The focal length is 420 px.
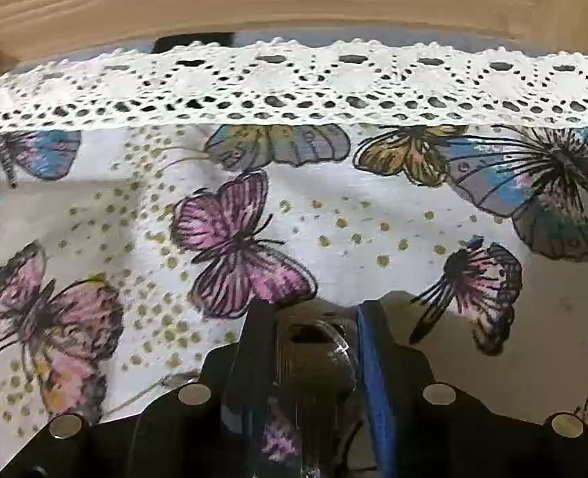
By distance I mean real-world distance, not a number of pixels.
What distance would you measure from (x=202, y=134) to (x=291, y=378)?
0.322 feet

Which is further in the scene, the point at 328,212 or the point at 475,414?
the point at 328,212

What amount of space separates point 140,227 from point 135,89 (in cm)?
6.1

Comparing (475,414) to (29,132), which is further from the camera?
(29,132)

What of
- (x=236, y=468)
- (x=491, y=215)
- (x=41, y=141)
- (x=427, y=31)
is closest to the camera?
(x=236, y=468)

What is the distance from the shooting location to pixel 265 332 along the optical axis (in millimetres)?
105

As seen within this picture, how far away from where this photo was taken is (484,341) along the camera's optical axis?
12.0cm

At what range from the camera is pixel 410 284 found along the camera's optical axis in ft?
0.43

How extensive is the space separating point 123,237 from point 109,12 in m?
0.15

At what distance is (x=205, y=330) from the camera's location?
0.413ft

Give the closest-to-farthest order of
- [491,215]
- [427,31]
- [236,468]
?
[236,468] → [491,215] → [427,31]

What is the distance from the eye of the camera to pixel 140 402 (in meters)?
0.12

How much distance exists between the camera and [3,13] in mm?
195

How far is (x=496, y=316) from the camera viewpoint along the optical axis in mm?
123

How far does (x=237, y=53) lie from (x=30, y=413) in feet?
0.50

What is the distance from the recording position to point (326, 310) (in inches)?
5.03

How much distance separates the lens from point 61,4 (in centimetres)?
19.8

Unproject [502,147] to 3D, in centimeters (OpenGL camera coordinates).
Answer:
(8.1, 3.5, -14.9)

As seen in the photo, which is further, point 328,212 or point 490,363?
point 328,212

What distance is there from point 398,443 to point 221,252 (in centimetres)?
8.7

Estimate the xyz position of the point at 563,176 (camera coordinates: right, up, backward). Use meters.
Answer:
(0.105, 0.023, -0.140)

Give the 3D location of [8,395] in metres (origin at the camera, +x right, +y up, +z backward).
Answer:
(-0.098, -0.055, -0.114)

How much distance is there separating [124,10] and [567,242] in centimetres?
25.3
